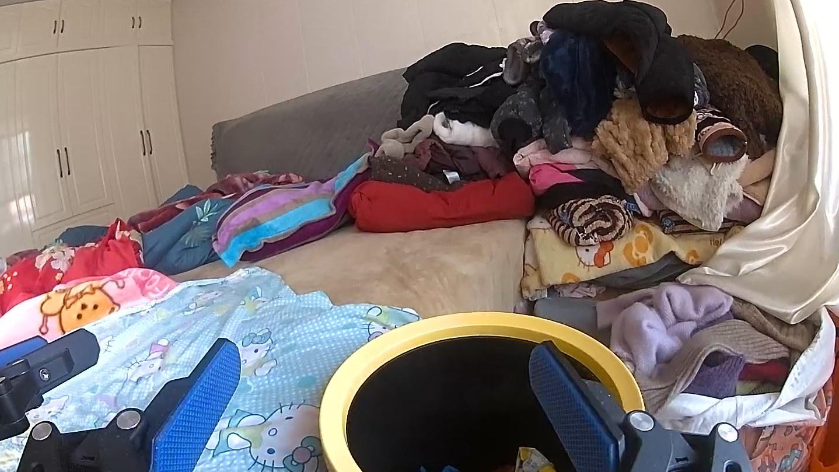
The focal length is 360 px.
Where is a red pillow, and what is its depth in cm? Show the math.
Position in the image: (383, 207)
Endpoints: (349, 207), (533, 198)
Apparent size = √((533 - 349)² + (207 - 198)²) = 184 px
True size ≈ 52.6 cm
Distance = focal length × true size / apparent size = 360 × 52.6 / 184 = 102.9 cm
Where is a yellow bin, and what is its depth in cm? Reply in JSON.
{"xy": [438, 392], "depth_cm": 38.4}
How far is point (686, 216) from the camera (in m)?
0.605
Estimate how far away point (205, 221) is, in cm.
106.5
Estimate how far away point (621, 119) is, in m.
0.674
